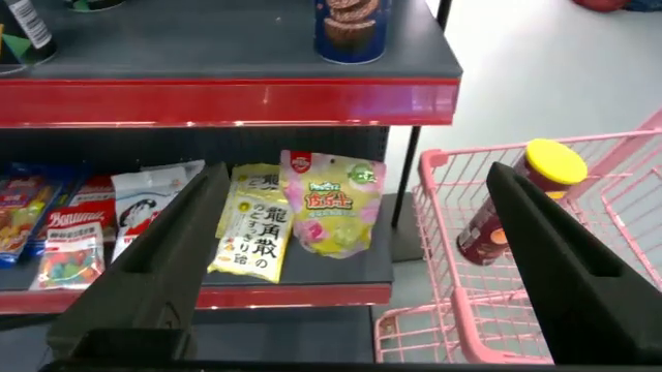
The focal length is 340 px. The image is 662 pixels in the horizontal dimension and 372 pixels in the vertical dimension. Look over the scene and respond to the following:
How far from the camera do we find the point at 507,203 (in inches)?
4.45

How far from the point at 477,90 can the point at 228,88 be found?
1.922 metres

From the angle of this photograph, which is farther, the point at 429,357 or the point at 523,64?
the point at 523,64

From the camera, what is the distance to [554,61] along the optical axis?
2126mm

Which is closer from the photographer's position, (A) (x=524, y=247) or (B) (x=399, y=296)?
(A) (x=524, y=247)

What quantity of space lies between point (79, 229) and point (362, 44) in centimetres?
63.0

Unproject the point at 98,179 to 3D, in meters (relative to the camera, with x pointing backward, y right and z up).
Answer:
(-0.751, -0.513, 0.017)

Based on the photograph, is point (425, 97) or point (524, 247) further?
point (425, 97)

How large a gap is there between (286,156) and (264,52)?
10.18 inches

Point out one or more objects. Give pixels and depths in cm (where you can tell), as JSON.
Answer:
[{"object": "yellow lid", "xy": [558, 161], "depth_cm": 39.0}, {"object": "pink wire cart", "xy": [447, 310]}]

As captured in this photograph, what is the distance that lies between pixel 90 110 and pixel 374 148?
21.36 inches

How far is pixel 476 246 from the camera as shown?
0.499 m

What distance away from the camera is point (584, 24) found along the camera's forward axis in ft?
8.111

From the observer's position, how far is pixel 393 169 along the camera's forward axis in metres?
1.466

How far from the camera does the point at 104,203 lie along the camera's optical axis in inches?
26.01

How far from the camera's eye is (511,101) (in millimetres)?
1862

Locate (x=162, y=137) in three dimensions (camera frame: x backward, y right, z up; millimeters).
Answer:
(-707, -350, 102)

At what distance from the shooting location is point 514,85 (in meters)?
1.962
